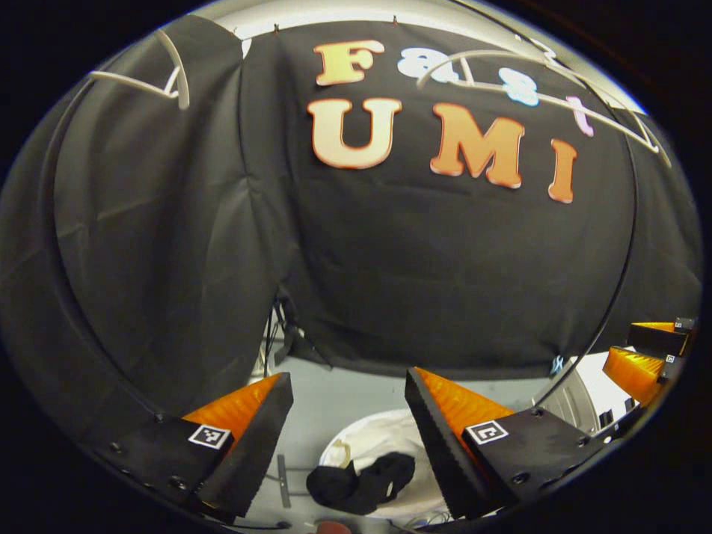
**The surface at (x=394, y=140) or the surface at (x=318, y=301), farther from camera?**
The surface at (x=318, y=301)

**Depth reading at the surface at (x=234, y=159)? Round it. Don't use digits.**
Seventy-four centimetres

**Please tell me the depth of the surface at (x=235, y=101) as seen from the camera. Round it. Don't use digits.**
Sixty-three centimetres

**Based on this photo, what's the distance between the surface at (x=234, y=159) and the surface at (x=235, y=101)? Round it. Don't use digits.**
Thirty centimetres

